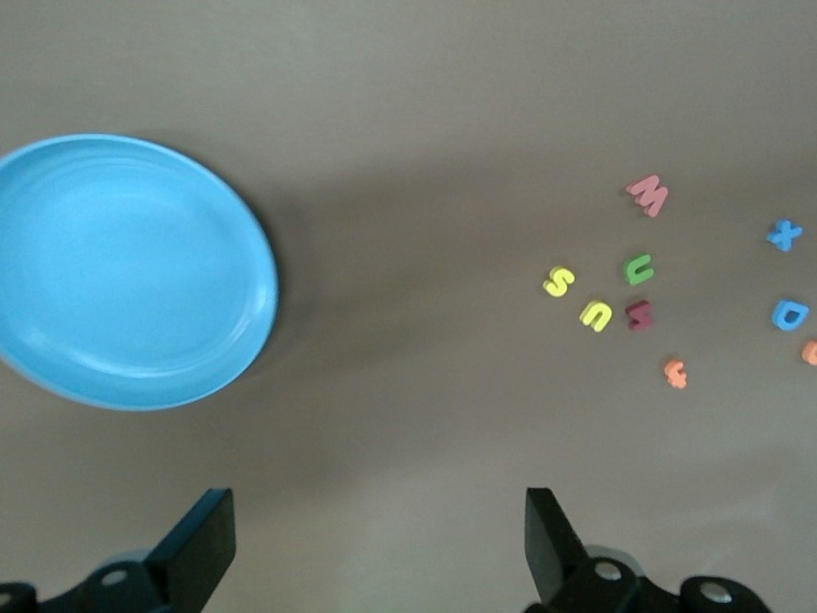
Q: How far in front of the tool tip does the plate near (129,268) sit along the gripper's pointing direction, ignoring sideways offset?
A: Around 19.2 cm.
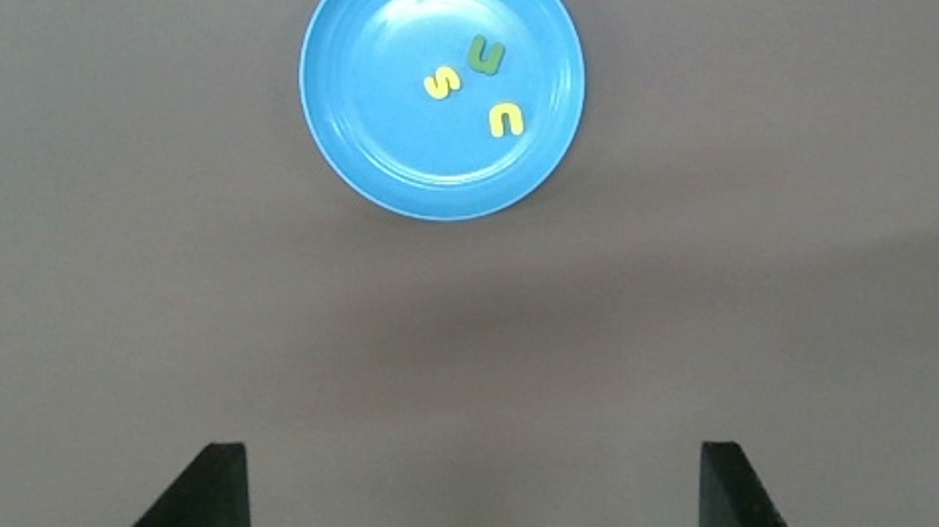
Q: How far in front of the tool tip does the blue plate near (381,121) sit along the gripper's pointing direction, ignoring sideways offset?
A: Around 39.5 cm.
